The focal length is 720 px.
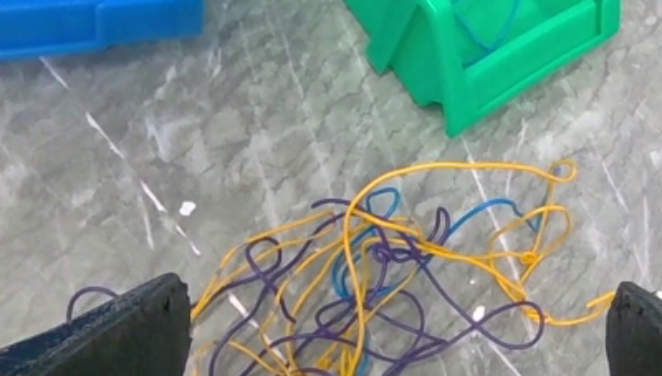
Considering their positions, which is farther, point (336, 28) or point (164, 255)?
point (336, 28)

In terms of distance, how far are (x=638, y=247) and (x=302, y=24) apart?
0.211 meters

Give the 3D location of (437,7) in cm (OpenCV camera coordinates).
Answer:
(4.4, -7.4, 29.2)

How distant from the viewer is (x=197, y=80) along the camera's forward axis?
1.140 feet

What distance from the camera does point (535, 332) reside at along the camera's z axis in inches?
13.26

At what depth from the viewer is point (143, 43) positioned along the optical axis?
348 mm

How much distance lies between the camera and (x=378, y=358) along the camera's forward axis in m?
0.320

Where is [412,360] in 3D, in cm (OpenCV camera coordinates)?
(3.8, 7.8, 32.0)

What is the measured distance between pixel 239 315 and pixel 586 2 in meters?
0.228

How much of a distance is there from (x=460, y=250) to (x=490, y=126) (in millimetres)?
71

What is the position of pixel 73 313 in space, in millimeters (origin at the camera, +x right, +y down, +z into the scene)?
(-103, 51, 305)

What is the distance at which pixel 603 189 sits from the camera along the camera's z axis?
0.370 meters

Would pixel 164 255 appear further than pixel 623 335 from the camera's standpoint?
Yes

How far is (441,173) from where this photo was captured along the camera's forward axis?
355 millimetres

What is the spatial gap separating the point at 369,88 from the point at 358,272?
0.095m

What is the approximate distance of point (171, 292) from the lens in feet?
0.467

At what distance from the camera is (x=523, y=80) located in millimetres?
342

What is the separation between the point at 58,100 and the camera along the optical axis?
0.333 metres

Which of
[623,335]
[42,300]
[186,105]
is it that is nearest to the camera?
[623,335]

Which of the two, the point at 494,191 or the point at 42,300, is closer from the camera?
the point at 42,300

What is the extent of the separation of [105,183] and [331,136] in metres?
0.104

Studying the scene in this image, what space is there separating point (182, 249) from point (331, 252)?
0.214ft

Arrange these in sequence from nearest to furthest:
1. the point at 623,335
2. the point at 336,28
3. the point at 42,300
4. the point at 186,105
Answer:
the point at 623,335
the point at 42,300
the point at 186,105
the point at 336,28
